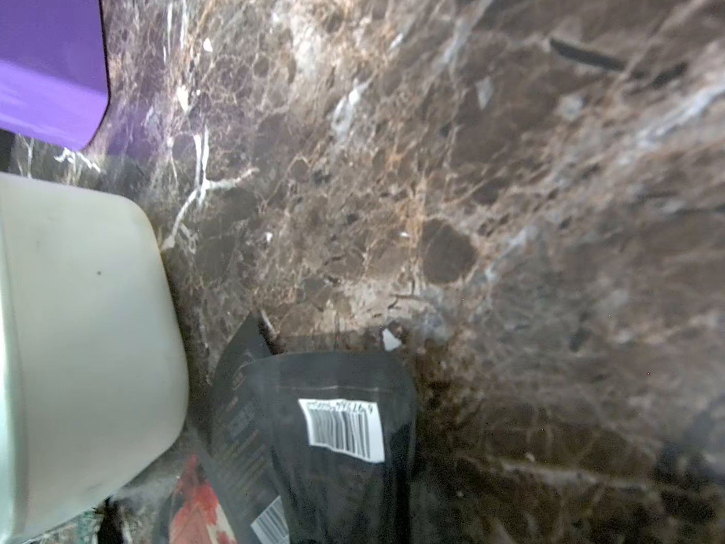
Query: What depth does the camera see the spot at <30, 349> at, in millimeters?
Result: 141 mm.
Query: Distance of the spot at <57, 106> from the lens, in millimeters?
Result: 261 mm.
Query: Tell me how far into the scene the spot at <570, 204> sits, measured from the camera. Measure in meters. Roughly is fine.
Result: 0.07 m.
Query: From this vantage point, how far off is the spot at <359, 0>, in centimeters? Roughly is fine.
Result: 11 cm.
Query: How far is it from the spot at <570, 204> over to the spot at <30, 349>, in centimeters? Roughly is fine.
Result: 18 cm.
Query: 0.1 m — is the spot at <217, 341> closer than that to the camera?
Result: No.
